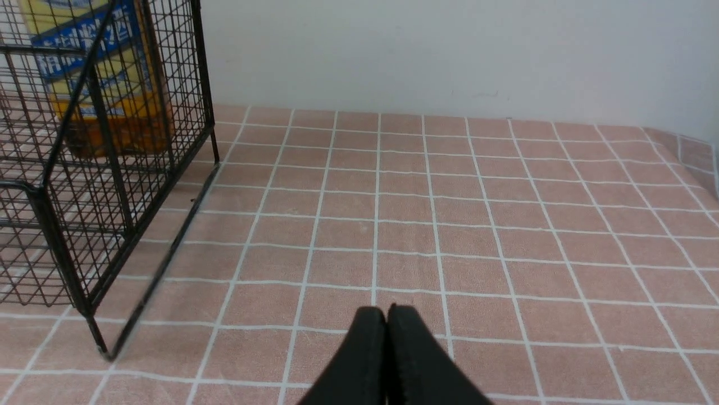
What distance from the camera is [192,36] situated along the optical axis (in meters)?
0.429

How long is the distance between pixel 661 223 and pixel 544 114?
19.1 centimetres

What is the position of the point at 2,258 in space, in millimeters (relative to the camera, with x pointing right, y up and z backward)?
(-255, -32, -355)

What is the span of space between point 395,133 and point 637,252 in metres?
0.259

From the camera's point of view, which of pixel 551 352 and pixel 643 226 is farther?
pixel 643 226

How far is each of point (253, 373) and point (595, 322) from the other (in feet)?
0.748

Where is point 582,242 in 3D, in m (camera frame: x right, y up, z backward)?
(0.174, -0.025, -0.419)

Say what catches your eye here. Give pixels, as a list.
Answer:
- rack (67, 224)

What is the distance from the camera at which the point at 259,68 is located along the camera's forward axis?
55.3 centimetres

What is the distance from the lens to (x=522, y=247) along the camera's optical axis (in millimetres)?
408

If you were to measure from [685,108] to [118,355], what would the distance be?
60.5 cm

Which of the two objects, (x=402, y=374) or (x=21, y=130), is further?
(x=21, y=130)

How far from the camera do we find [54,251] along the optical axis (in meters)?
0.250

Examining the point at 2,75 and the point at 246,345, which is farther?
the point at 2,75

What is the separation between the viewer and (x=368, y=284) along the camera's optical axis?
0.361 meters

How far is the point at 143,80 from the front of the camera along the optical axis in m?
0.397

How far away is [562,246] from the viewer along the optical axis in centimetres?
41.3

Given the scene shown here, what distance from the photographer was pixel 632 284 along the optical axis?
38.2cm
